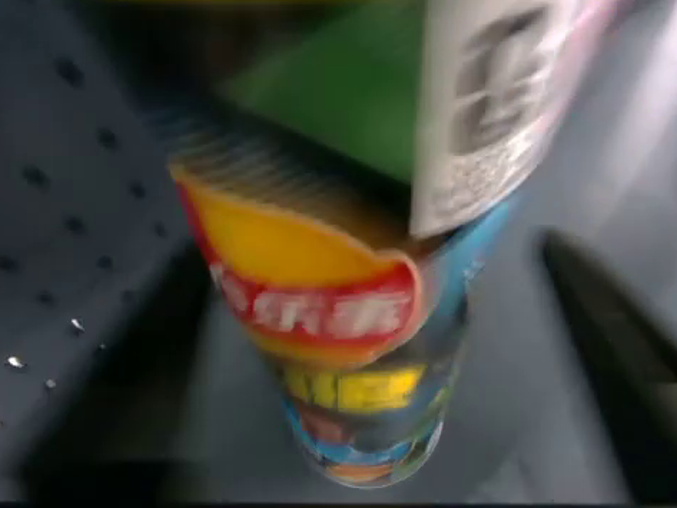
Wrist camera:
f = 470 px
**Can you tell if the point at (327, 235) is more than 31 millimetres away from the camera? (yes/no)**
yes

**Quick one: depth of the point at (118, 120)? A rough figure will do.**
roughly 18 centimetres

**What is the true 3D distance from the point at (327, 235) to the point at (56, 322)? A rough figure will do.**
roughly 19 centimetres

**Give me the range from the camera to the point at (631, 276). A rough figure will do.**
roughly 24 centimetres

